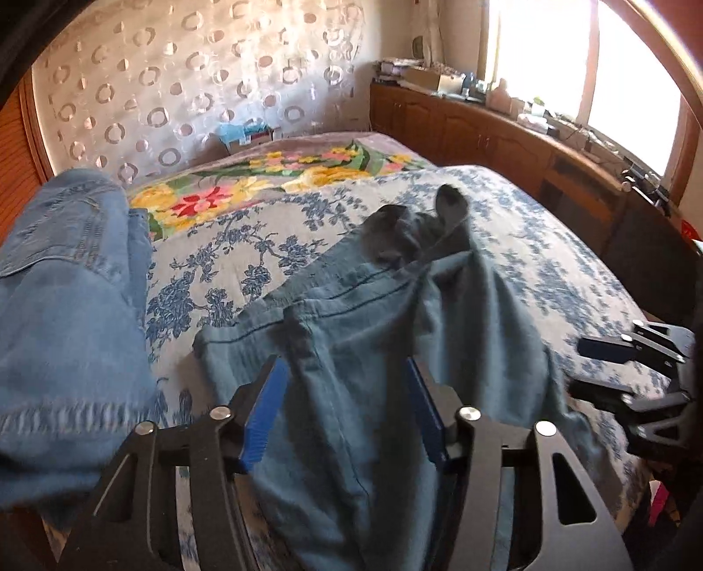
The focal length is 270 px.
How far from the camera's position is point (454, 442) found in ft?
0.216

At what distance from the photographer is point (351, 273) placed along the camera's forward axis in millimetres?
206

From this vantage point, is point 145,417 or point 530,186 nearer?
point 145,417

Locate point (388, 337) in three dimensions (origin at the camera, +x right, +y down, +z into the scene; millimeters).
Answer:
(27, 26, 165)

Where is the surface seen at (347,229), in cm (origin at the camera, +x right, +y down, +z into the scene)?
(0.3, -6.3, 25.2)

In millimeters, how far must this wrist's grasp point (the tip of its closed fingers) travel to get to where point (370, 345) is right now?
38

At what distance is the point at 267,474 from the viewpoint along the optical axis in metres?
0.114

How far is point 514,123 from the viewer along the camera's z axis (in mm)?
985

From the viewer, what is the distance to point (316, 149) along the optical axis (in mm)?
1114

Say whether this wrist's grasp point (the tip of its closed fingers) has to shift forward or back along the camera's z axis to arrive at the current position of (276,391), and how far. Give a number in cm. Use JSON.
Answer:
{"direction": "back", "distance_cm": 3.0}

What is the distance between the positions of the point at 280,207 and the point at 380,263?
0.135 metres

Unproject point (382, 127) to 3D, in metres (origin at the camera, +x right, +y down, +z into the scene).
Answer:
(0.292, -1.333, 1.834)

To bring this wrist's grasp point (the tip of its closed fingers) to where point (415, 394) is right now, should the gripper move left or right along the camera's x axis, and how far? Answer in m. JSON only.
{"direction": "right", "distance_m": 0.026}

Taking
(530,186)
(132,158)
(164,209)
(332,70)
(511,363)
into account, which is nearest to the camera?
(511,363)

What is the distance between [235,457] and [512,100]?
1857 millimetres

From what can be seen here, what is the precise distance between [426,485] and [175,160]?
2.074 m

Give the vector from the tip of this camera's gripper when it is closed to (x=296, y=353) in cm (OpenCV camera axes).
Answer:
(-2.8, -0.1, 2.8)

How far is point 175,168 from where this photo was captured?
1.476 meters

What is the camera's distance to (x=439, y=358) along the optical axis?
0.148m

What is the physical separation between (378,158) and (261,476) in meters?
1.182

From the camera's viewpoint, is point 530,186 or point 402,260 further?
point 530,186

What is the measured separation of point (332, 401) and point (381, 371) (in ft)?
0.107

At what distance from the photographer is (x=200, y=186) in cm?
91.1

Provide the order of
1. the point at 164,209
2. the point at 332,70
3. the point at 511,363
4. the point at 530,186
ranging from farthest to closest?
the point at 332,70, the point at 530,186, the point at 164,209, the point at 511,363

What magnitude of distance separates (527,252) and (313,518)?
0.300 metres

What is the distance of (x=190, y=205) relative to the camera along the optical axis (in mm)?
817

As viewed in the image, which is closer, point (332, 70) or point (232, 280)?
point (232, 280)
